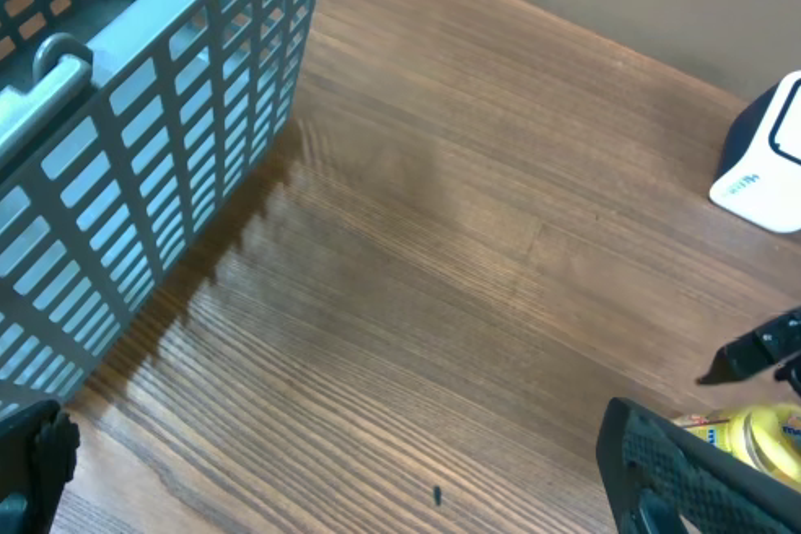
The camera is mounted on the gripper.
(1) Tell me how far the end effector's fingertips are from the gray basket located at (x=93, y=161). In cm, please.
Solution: Approximately 16.7 cm
